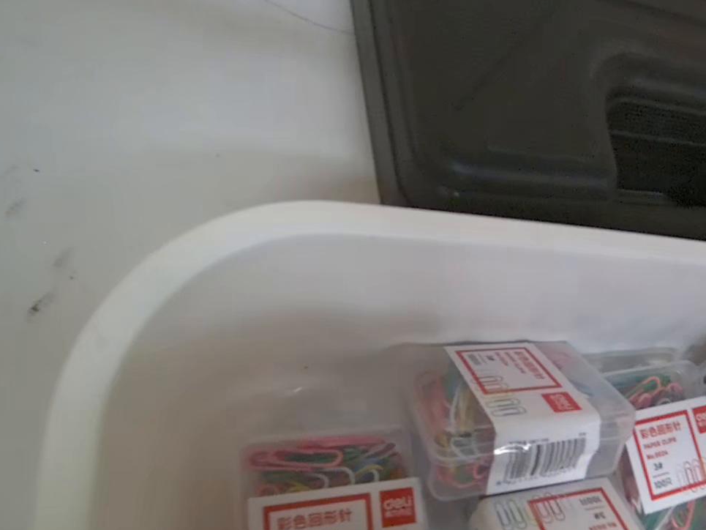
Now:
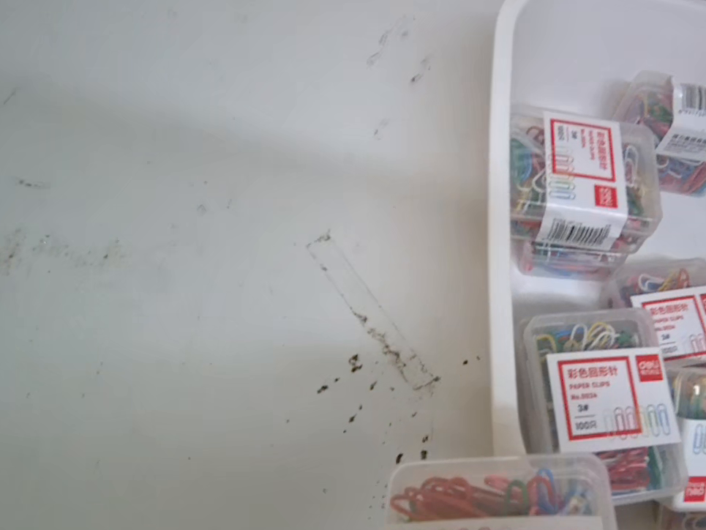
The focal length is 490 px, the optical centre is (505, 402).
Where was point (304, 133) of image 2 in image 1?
out of view
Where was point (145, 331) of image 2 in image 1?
out of view
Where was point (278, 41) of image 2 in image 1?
out of view
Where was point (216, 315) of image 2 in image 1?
out of view
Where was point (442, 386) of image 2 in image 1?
out of view
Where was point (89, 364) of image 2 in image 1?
out of view
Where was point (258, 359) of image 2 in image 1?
out of view
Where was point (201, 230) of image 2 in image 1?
out of view
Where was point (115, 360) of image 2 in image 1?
out of view
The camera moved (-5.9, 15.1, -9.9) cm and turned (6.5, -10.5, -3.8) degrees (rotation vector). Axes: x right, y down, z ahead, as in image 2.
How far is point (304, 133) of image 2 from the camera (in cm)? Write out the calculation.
Same point in image 1: out of view, so can't triangulate
Estimated depth ≈ 24.6 cm
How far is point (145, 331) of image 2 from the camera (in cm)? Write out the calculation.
Same point in image 1: out of view, so can't triangulate
Estimated depth ≈ 20.1 cm
